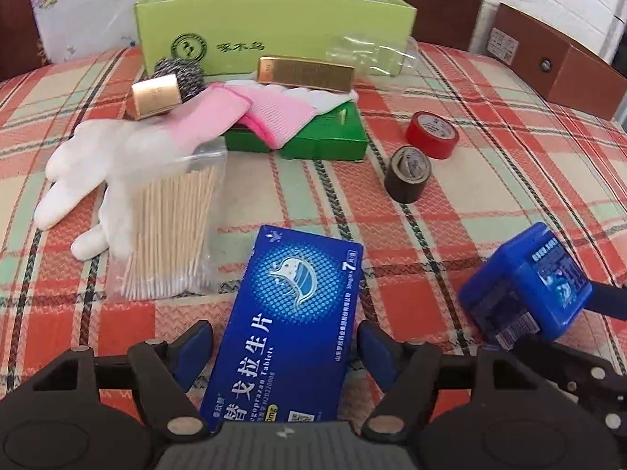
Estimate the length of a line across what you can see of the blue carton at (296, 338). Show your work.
Actual span ≈ 5.4 cm
Endpoints: (227, 324), (348, 349)
Span in the image = √((348 - 227)² + (349 - 324)²) = 124 px
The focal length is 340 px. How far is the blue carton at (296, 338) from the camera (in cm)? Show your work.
Depth = focal length × actual span / span in the image = 340 × 5.4 / 124 = 14.8 cm
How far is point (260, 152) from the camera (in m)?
0.246
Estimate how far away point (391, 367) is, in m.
0.105
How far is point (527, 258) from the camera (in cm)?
13.9
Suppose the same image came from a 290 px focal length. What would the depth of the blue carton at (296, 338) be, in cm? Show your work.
Depth = focal length × actual span / span in the image = 290 × 5.4 / 124 = 12.6 cm
